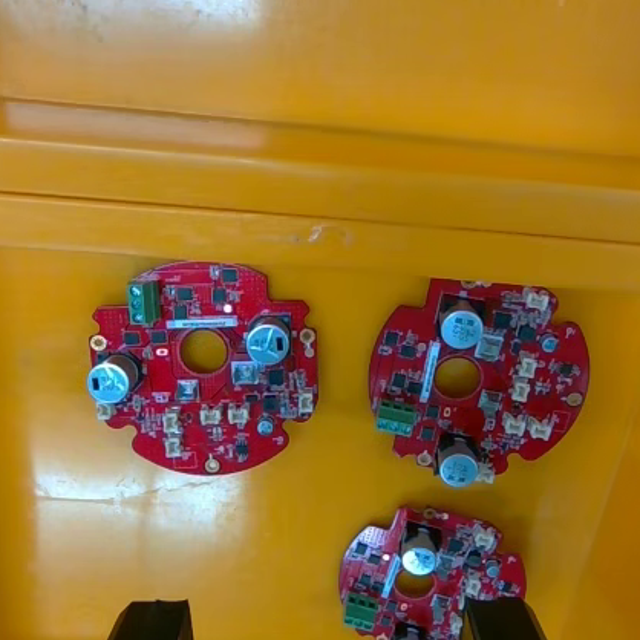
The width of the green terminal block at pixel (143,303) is 1.1 cm.
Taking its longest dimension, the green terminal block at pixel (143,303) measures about 1.7 cm.
